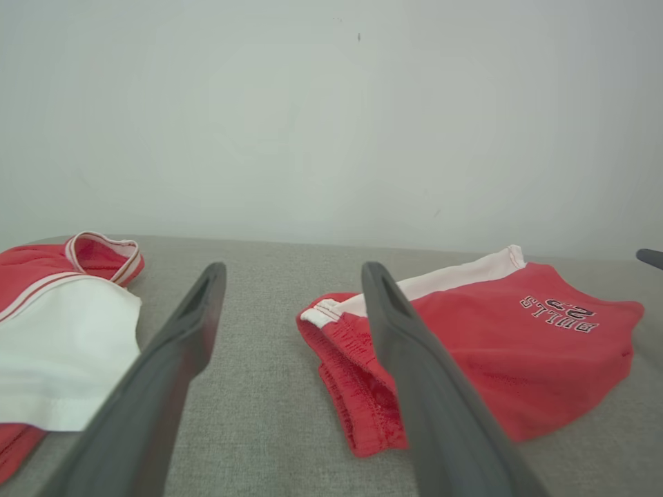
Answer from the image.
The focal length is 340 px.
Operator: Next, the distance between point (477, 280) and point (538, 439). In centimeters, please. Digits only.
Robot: 17.3
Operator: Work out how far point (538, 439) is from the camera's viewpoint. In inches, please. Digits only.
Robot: 8.8
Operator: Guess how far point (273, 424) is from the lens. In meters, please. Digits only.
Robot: 0.199
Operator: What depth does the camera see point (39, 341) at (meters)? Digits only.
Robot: 0.175
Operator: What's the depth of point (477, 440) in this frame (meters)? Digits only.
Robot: 0.060
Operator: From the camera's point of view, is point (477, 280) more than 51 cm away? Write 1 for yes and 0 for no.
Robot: 0
